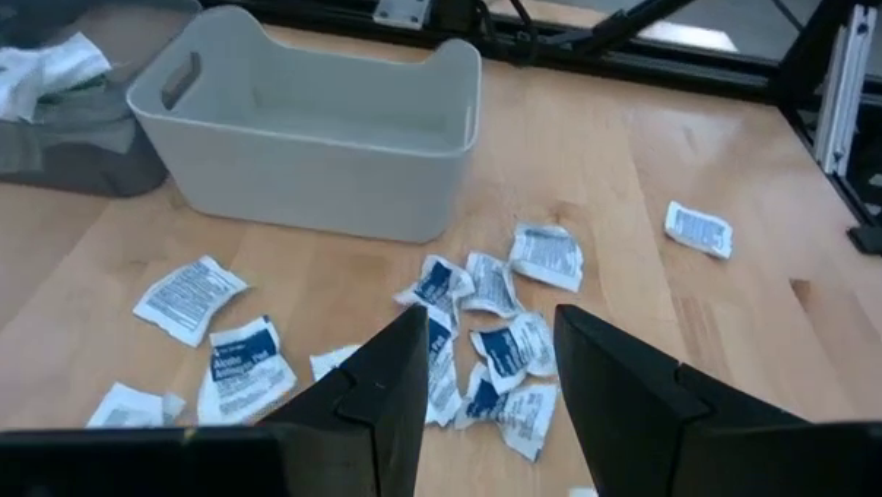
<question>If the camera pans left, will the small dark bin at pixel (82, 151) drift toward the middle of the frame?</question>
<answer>yes</answer>
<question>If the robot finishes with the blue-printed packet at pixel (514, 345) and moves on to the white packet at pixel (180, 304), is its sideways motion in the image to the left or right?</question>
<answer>left</answer>
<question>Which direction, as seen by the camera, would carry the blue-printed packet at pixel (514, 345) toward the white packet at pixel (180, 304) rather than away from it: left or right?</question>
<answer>left</answer>
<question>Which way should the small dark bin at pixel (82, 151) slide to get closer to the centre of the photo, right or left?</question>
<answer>right</answer>
